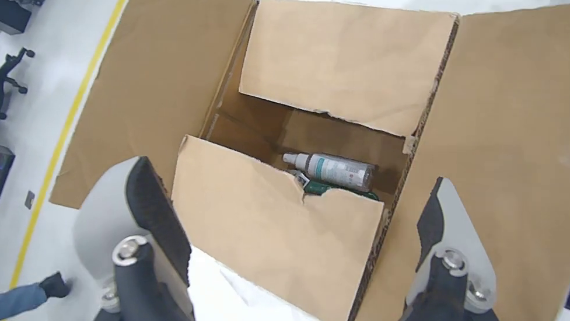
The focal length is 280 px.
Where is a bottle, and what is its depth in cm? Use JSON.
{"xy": [337, 168], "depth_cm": 38.8}
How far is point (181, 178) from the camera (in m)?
0.333
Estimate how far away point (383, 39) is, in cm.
27.2
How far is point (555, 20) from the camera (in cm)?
18.3
